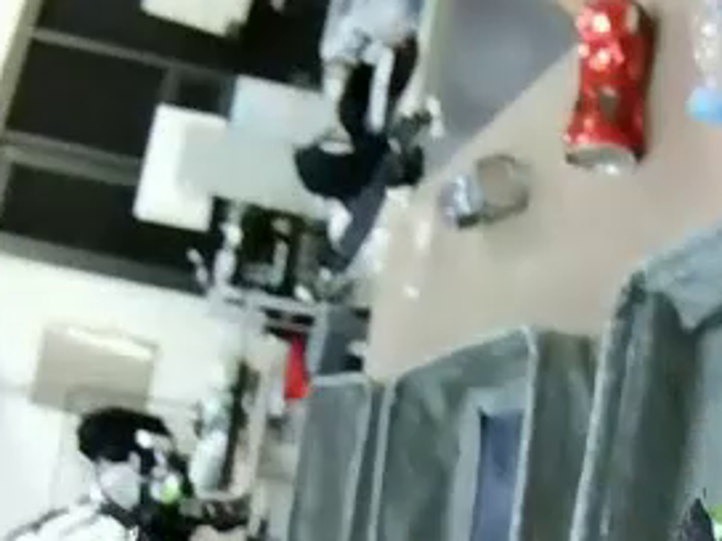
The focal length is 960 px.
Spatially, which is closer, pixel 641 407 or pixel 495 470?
pixel 641 407

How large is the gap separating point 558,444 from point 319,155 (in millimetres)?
1563

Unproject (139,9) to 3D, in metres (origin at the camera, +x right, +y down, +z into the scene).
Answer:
(-1.215, -1.433, 5.112)

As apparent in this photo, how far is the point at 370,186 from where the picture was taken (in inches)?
82.41

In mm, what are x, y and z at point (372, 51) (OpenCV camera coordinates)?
(26, -509, 2222)

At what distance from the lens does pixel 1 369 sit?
5.153m

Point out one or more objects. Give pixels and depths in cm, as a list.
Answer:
- red can (611, 78): 66.7 cm

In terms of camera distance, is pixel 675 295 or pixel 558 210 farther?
pixel 558 210

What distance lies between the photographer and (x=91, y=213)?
17.032 feet

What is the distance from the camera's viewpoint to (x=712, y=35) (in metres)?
0.513

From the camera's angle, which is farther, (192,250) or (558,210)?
(192,250)

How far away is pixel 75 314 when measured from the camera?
17.267ft

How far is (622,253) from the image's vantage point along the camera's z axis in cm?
66.6

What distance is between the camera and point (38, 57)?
4975 mm

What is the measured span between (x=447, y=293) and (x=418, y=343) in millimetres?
100

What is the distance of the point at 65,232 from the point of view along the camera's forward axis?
515.7cm

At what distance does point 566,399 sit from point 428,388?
0.267m

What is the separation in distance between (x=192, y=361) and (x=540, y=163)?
4.741 m
